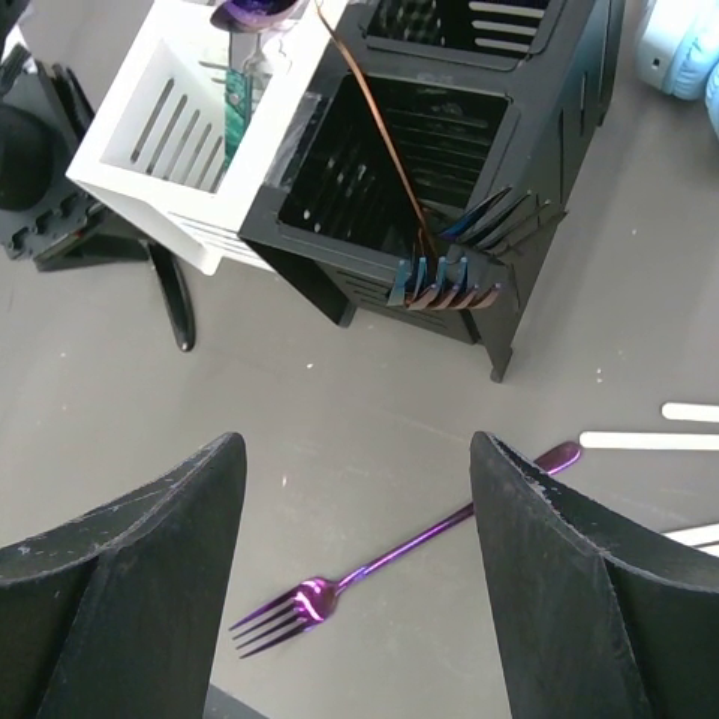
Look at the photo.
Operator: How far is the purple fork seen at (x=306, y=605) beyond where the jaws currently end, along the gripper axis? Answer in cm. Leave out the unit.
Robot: 2.6
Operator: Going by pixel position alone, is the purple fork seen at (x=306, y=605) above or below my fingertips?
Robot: below
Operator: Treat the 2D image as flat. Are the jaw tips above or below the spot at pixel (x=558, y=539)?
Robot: above
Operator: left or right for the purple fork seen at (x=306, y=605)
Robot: left
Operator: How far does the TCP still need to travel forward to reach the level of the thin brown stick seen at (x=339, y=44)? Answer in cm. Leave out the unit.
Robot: 17.7
